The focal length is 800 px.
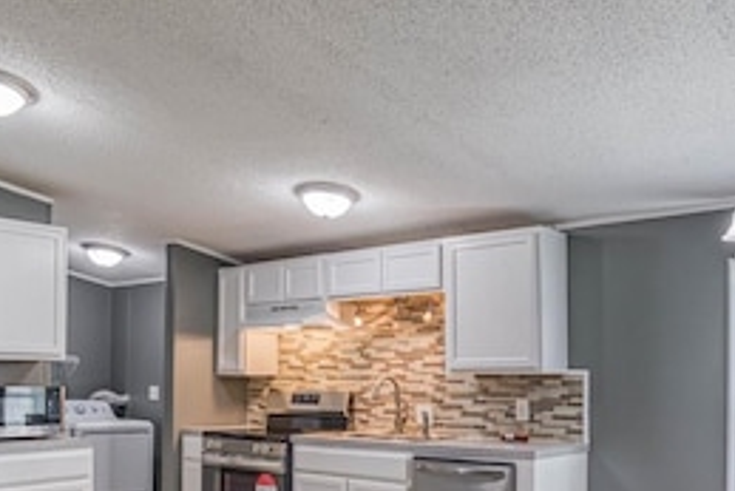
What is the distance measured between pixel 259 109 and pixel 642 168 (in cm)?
171

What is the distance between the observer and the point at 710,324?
13.1ft

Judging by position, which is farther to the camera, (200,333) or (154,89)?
(200,333)

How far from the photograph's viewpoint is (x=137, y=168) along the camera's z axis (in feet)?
14.5

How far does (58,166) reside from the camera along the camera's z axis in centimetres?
451

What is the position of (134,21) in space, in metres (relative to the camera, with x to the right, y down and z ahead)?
(-0.77, -0.72, 2.88)

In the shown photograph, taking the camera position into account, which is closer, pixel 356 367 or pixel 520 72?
pixel 520 72

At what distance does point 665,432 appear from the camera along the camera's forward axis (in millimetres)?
4066

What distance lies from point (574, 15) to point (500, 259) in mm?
2091

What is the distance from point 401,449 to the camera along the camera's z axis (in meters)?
4.42

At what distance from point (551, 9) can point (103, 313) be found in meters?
6.08

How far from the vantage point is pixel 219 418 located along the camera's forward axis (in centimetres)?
610

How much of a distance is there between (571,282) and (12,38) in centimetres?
300

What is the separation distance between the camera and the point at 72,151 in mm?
4261

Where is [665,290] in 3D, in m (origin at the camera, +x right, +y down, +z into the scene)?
(1.57, 0.26, 4.19)

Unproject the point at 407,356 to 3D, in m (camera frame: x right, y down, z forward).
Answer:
(0.27, 0.77, 5.35)

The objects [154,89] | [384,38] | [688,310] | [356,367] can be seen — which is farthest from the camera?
[356,367]

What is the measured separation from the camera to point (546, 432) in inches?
178

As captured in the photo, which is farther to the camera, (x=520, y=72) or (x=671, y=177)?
(x=671, y=177)

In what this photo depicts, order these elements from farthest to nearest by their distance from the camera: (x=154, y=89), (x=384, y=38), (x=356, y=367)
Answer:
(x=356, y=367) > (x=154, y=89) > (x=384, y=38)

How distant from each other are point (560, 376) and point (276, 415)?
191 centimetres

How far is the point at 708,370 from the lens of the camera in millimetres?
3972

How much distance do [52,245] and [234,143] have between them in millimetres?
1504
